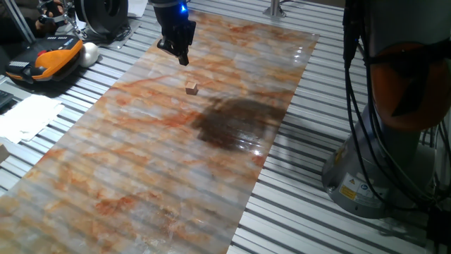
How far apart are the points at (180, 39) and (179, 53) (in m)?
0.039
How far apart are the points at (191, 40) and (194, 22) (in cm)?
4.3
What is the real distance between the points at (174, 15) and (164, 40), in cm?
6.3
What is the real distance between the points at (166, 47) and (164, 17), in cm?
6.6
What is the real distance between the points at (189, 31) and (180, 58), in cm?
7.1
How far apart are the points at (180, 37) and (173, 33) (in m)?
0.022
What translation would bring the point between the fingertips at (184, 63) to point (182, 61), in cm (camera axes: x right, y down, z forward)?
-0.3, -0.1, -2.2
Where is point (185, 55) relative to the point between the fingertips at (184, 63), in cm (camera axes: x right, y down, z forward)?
0.6, -1.6, -1.9
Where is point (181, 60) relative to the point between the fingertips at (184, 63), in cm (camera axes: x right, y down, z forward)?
-0.4, -0.2, -2.6
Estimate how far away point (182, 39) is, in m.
0.793
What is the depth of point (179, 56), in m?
0.806
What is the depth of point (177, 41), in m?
0.775
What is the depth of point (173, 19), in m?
0.714
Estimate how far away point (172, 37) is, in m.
0.752
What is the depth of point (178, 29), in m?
0.761
